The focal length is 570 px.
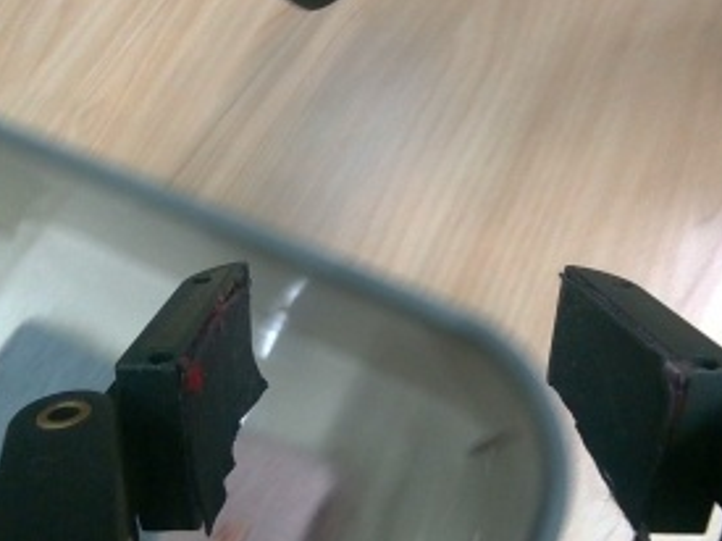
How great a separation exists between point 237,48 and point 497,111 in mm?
135

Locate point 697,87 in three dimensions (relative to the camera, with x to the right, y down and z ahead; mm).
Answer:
(147, -80, 253)

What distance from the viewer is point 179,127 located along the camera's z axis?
0.917 feet

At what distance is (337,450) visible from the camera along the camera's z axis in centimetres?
21.5

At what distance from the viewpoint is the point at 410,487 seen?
0.680 ft

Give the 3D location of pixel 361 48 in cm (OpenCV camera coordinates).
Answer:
(0.0, -10.8, 28.2)

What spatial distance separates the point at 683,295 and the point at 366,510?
147mm

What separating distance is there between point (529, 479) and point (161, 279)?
0.170 m

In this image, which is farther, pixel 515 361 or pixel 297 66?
pixel 297 66

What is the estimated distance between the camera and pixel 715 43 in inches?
10.23

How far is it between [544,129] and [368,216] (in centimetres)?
8.7

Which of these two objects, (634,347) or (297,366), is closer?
(634,347)

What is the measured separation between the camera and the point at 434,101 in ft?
0.875

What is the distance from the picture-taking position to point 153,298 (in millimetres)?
246

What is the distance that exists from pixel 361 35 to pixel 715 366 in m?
0.255

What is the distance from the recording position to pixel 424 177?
0.253 metres

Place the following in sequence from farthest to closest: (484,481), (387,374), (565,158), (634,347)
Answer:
1. (565,158)
2. (387,374)
3. (484,481)
4. (634,347)

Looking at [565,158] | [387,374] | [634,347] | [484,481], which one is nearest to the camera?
[634,347]

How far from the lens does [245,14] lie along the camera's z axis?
300 mm

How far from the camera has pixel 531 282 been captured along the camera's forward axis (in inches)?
9.08

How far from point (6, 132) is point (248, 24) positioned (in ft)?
0.506

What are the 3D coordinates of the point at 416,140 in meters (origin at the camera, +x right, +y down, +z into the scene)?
(0.025, -0.059, 0.260)
